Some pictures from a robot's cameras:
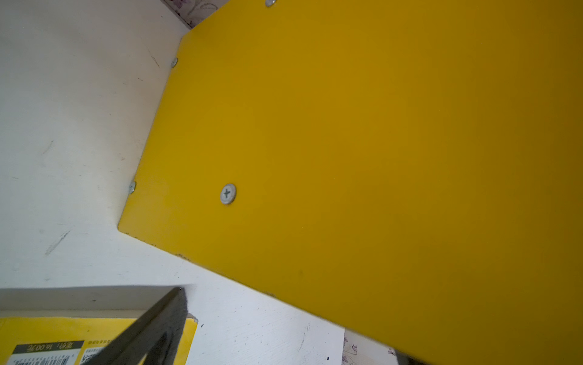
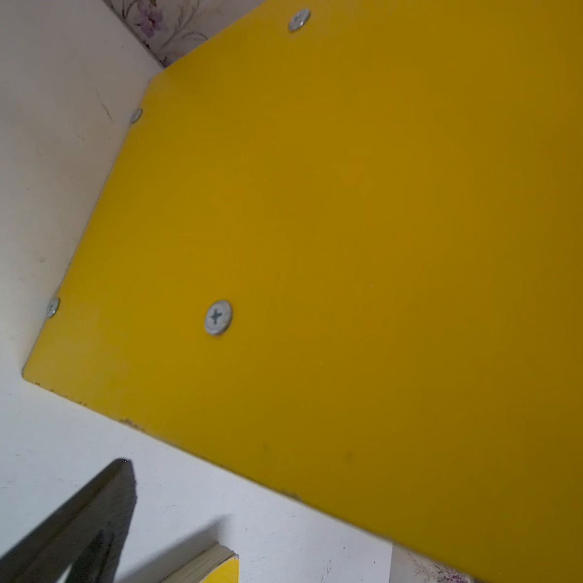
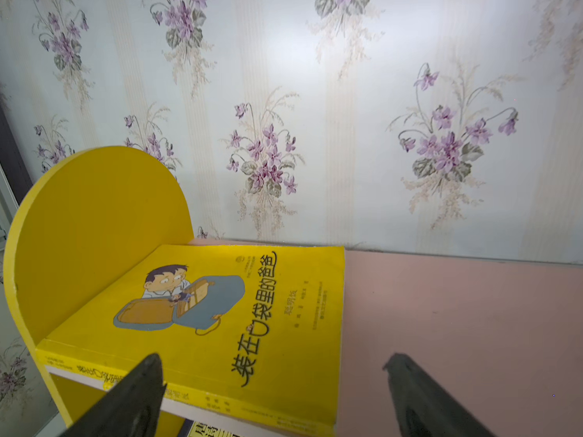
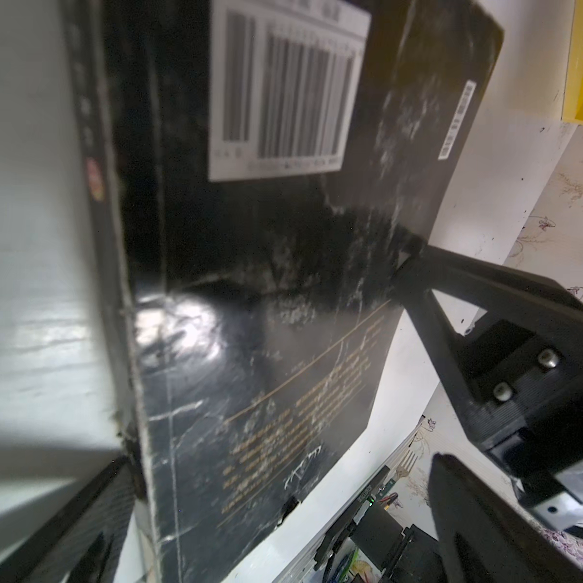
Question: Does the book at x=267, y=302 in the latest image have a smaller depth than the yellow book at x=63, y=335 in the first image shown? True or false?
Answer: true

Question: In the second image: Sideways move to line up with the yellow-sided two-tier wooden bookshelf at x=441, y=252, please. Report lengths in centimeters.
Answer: 3.2 to the right

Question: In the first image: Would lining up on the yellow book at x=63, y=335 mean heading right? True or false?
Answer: false

